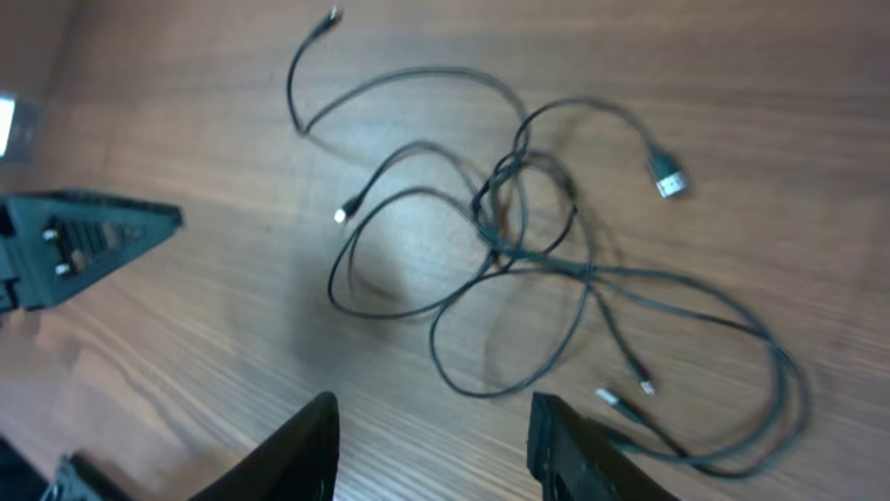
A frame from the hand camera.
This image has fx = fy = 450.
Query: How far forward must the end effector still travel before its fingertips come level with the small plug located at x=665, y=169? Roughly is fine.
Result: ~0.23 metres
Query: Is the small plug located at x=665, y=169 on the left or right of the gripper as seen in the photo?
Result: right
